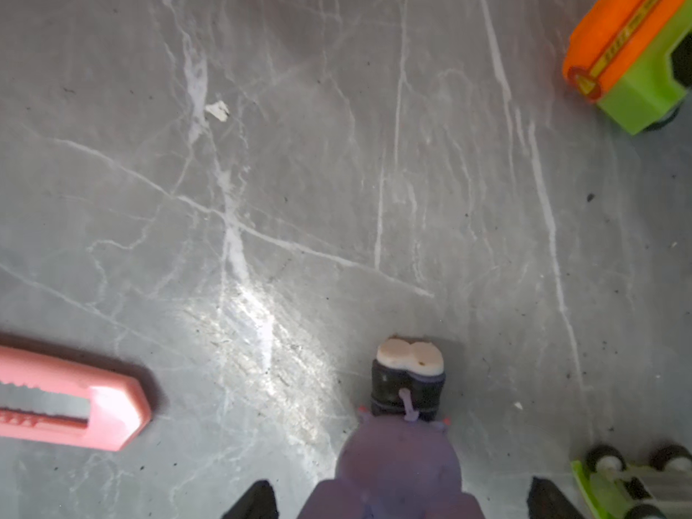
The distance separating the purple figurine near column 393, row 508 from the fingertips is 0.004 m.
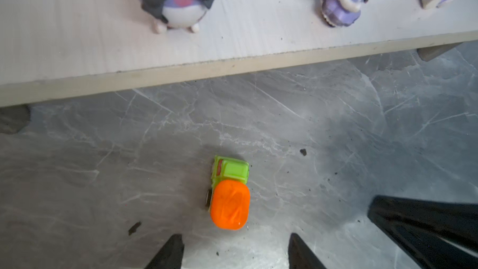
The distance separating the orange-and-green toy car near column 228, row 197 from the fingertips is 0.029 m.
